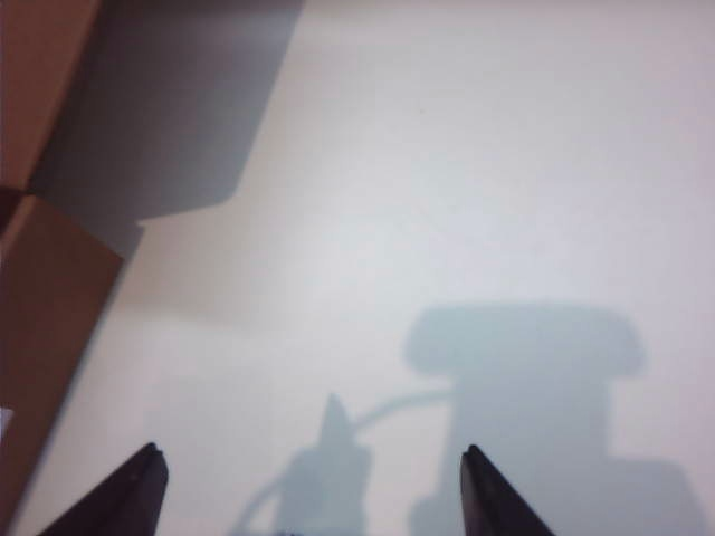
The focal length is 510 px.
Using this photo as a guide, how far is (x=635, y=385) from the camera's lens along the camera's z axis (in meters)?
0.187

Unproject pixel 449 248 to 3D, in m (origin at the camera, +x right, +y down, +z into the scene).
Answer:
(0.037, -0.008, 0.220)

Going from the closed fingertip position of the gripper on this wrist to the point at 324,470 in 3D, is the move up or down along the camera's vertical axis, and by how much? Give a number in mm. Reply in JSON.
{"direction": "down", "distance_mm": 40}

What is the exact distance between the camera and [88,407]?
0.220m

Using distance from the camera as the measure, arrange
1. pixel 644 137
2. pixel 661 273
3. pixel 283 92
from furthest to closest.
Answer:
pixel 283 92 > pixel 644 137 > pixel 661 273

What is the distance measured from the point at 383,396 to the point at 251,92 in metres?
0.179

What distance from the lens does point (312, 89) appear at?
270mm

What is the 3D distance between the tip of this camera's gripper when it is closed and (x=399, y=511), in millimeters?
104

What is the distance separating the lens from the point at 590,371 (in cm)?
19.1

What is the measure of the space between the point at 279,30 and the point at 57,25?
0.381ft

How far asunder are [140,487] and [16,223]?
0.147m

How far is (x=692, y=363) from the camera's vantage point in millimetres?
187

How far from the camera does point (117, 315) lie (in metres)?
0.235

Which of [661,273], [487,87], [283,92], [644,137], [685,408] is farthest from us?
[283,92]

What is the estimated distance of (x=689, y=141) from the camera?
0.729 ft

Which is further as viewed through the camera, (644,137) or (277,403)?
(644,137)

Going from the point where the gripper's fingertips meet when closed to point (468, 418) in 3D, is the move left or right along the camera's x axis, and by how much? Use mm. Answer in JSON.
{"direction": "right", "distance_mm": 48}

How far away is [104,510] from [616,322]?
182 millimetres

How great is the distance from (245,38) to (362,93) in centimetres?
8.5

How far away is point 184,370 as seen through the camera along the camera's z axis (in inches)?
8.62

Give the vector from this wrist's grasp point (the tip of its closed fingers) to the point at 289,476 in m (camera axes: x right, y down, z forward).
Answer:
(-0.019, 0.043, 0.099)

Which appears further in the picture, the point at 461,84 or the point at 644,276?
the point at 461,84

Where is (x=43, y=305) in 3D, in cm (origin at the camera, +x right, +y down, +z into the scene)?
(-12.7, 1.5, 20.2)

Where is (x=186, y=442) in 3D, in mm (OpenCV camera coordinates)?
(-72, 71, 206)

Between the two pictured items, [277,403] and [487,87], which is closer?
[277,403]

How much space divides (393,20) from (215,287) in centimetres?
17.4

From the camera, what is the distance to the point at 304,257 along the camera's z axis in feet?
0.757
